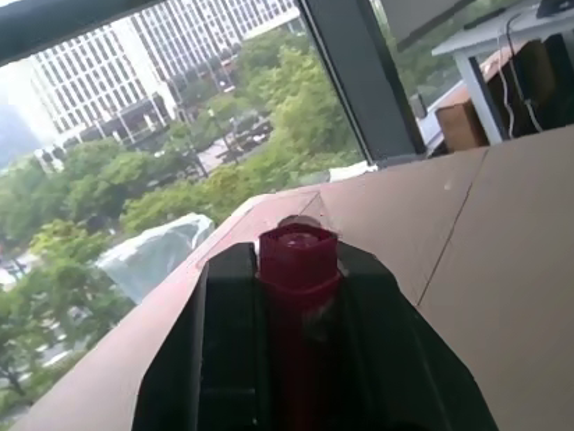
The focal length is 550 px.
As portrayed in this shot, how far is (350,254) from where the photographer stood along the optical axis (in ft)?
0.28

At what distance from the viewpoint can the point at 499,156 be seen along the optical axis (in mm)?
623

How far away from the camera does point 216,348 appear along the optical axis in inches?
2.62

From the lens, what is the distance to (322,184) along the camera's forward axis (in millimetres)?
786

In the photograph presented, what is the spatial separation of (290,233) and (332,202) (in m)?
0.62

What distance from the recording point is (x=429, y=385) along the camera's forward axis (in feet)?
0.21

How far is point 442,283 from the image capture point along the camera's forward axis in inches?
17.80

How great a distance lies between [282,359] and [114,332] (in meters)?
0.69

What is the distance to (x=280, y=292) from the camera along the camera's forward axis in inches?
2.98

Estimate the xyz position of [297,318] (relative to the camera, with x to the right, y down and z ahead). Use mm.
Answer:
(1, 14, 75)

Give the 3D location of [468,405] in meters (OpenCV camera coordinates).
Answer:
(0.021, 0.022, 0.066)

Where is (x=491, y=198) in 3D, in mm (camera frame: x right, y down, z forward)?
(193, -16, 546)

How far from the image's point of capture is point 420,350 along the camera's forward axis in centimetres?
6.9

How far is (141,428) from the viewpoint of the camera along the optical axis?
6.1 centimetres

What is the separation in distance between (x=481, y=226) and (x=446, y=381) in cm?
46.5
